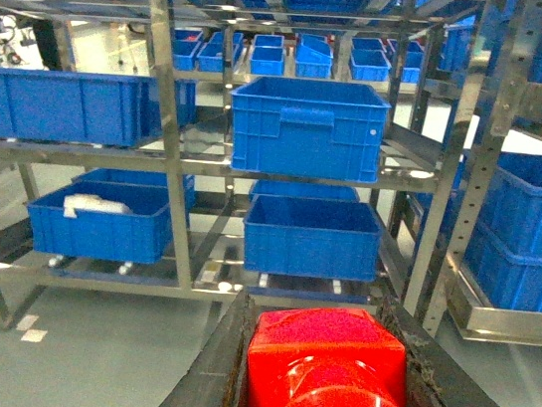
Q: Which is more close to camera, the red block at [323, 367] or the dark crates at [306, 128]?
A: The red block is closest.
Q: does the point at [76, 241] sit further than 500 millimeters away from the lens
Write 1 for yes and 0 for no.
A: 1
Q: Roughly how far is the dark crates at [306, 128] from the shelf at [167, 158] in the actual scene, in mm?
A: approx 353 millimeters
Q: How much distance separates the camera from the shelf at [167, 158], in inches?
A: About 37.6 inches from the camera.
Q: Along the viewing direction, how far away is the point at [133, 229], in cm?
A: Its depth is about 122.7 centimeters.
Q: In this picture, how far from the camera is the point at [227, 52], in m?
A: I'd say 1.527 meters.
